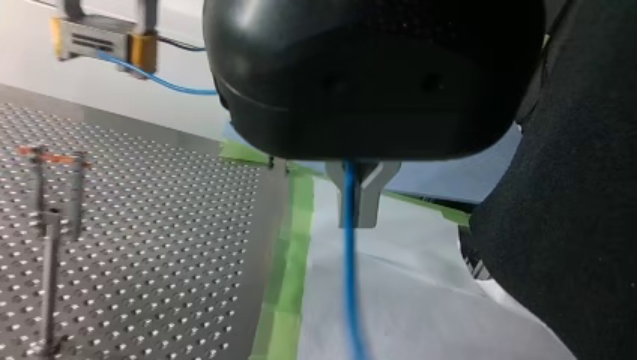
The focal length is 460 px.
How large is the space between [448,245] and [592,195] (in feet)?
0.748

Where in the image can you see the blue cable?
[350, 263]

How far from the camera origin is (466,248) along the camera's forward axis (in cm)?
75.9

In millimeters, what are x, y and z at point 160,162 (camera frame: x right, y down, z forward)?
(-229, -44, 640)

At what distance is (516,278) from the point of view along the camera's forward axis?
0.661m

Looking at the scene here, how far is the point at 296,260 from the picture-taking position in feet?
1.769

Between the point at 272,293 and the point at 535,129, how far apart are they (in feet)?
1.575

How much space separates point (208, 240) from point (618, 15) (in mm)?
572

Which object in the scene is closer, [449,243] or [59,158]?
[59,158]

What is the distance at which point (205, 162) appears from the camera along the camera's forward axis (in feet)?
2.235

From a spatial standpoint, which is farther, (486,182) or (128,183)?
(486,182)

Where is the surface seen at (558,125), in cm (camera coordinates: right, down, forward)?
(32.7, -9.6, 63.9)

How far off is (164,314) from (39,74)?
1008 mm

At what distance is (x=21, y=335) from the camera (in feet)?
1.138

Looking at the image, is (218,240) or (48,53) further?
(48,53)

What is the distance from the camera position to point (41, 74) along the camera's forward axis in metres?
1.138

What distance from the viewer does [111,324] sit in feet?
1.253

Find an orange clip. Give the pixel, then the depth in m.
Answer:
(53,158), 0.282 m

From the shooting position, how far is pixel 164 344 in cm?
38.2
